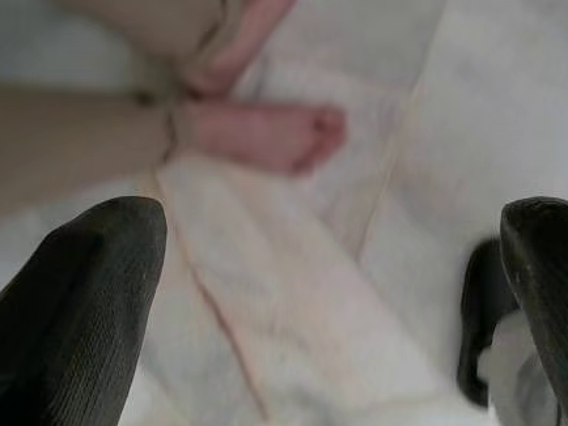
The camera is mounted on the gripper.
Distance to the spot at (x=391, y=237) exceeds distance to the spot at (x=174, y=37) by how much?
Approx. 15.8cm

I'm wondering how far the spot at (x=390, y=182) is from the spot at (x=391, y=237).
Approx. 6.8cm

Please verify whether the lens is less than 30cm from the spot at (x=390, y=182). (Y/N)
N

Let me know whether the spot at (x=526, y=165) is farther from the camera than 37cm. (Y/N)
Y

